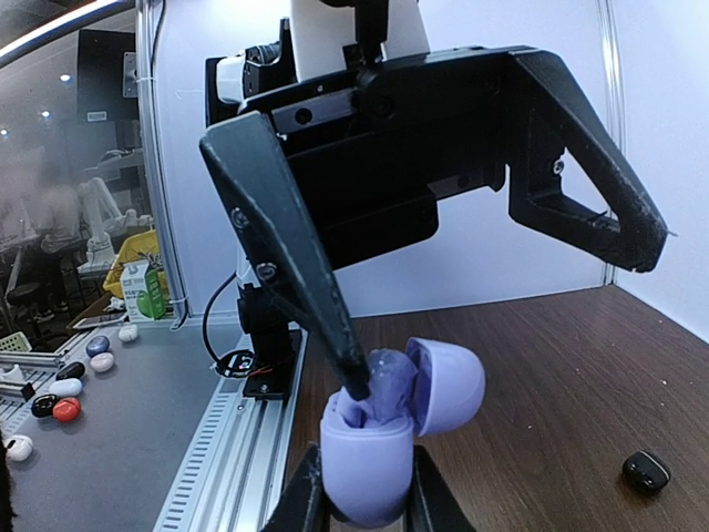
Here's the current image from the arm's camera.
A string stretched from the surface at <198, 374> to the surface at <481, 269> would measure 0.58 meters.
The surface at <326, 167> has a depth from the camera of 0.13 meters.
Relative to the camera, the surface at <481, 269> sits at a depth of 0.76 meters.
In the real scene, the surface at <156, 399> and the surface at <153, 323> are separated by 0.32 meters, point to point.
